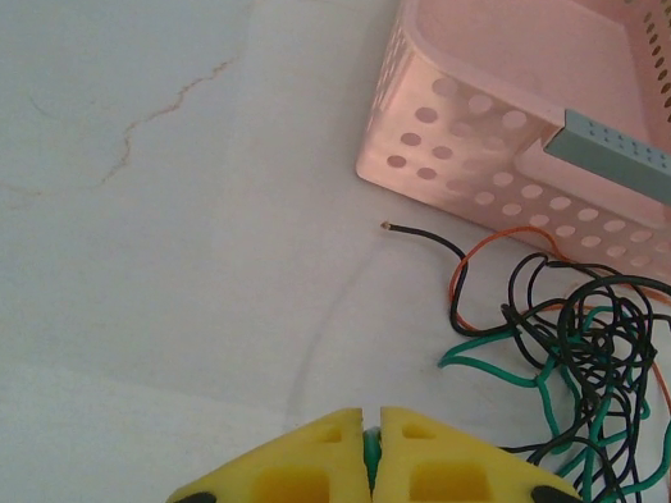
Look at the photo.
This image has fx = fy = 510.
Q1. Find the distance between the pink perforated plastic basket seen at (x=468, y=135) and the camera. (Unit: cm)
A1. 19.4 cm.

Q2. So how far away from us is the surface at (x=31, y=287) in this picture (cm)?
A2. 17.6 cm.

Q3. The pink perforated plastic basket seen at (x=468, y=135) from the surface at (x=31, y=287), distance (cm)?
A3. 16.7 cm.

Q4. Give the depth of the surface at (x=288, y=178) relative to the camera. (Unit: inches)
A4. 9.1 in.

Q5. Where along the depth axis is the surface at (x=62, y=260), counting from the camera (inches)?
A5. 7.2 in.

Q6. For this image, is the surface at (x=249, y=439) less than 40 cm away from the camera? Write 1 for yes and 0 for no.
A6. 1

